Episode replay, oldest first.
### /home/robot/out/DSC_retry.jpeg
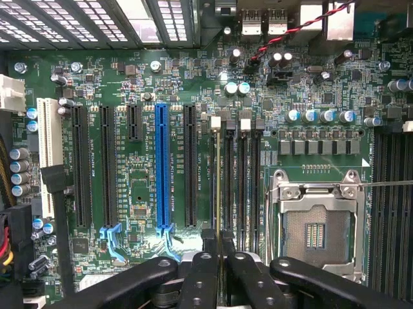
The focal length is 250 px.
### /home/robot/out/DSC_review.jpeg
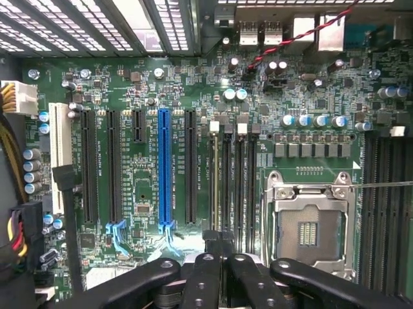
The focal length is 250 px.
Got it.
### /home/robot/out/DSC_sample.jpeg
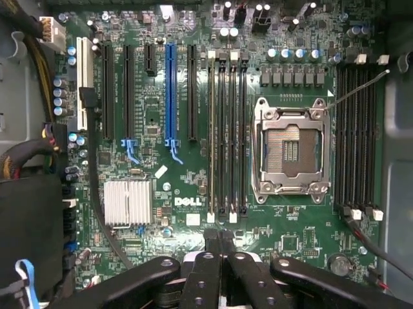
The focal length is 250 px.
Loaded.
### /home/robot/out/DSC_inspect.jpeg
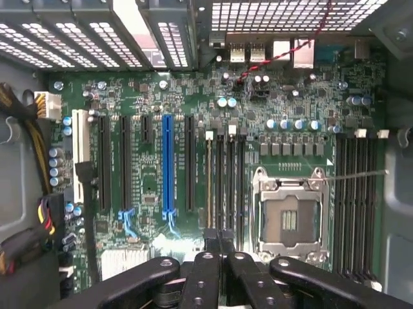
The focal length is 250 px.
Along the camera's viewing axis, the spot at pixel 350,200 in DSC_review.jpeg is 0.21 m out.
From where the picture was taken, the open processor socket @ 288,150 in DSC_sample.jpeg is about 0.25 m away.
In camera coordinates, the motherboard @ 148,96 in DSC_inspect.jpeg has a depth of 0.24 m.
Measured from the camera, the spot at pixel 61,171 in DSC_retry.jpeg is 0.18 m away.
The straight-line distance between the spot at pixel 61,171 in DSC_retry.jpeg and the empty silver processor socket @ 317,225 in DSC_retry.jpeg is 0.19 m.
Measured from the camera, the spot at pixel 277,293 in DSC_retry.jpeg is 0.08 m away.
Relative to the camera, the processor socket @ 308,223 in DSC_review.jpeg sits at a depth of 0.21 m.
